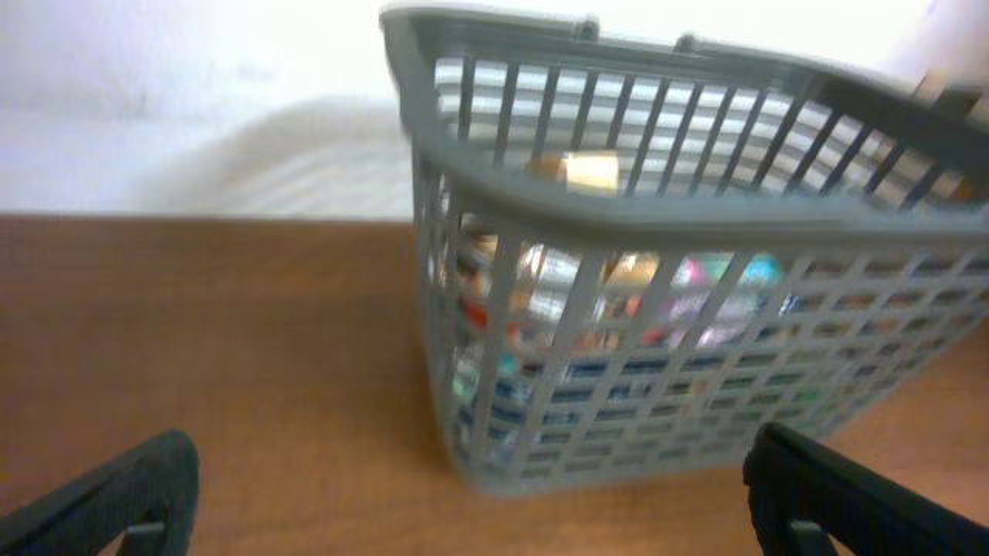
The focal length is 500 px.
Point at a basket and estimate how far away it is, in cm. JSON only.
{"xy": [798, 176], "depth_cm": 49.8}
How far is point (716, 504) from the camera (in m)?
0.393
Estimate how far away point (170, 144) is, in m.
0.526
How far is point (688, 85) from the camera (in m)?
0.460
